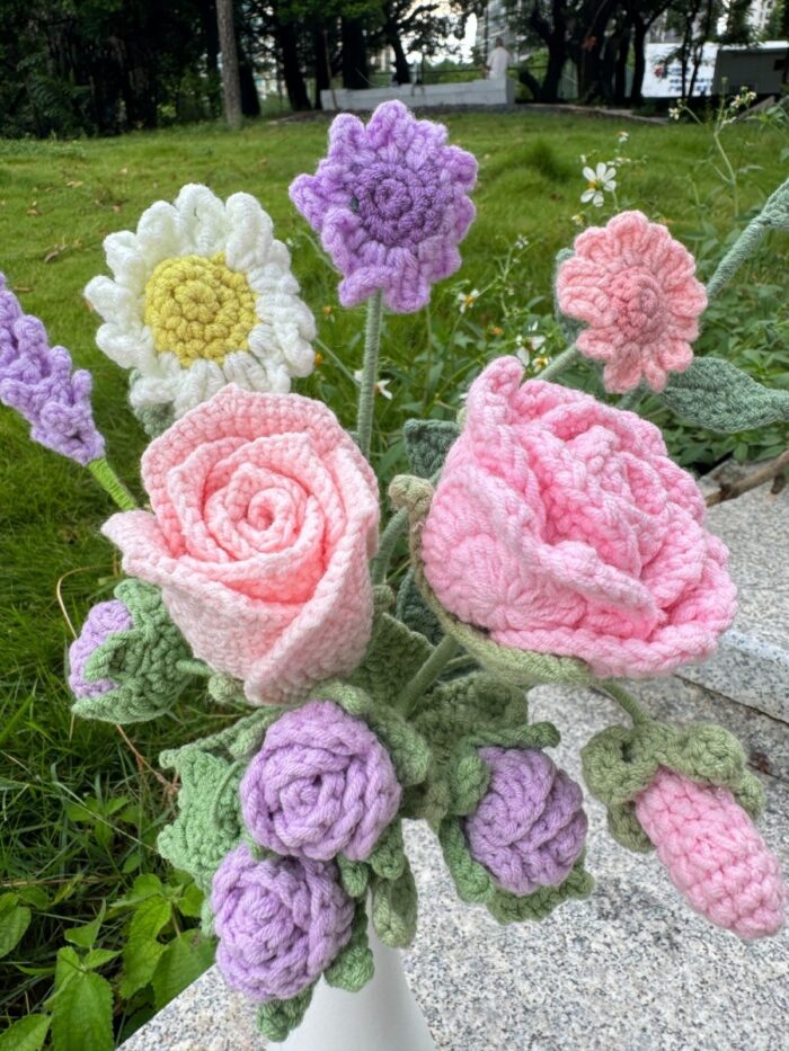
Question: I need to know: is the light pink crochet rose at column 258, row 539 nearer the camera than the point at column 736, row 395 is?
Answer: Yes

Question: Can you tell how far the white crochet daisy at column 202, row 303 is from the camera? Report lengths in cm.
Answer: Looks like 31 cm.

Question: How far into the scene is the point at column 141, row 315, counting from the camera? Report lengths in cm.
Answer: 31 cm from the camera.

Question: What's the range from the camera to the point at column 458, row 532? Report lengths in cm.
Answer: Looks like 28 cm.

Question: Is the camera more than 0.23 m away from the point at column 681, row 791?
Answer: Yes

